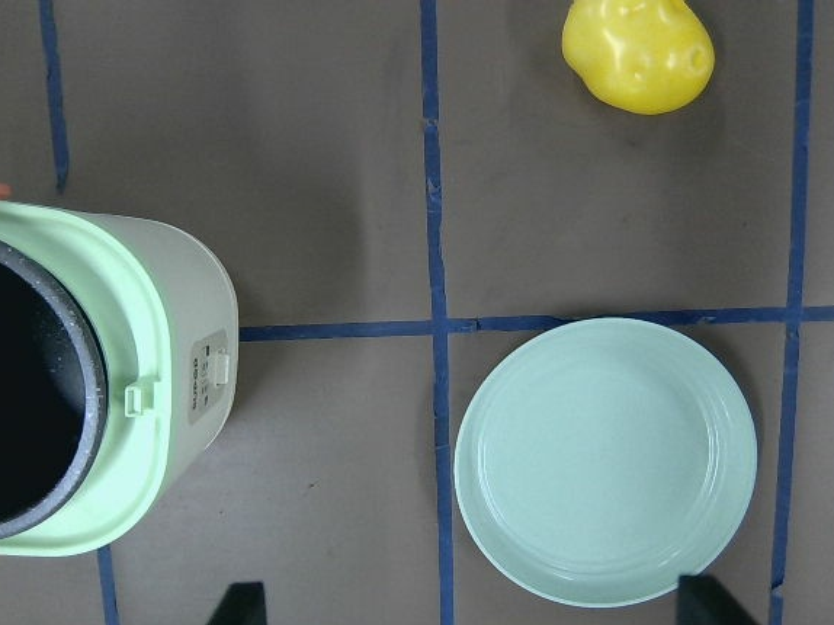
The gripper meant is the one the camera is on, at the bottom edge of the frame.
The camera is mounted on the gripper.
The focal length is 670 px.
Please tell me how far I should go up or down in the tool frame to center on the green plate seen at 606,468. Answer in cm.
5.3 centimeters down
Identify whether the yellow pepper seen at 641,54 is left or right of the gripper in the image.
Right
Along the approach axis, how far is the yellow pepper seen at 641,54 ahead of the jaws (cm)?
About 24.2 centimeters
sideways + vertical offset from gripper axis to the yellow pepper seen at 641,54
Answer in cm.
11.5 centimeters right; 20.5 centimeters up
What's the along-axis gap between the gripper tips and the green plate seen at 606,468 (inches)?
About 11.9 inches
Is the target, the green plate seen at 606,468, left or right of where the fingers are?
Right
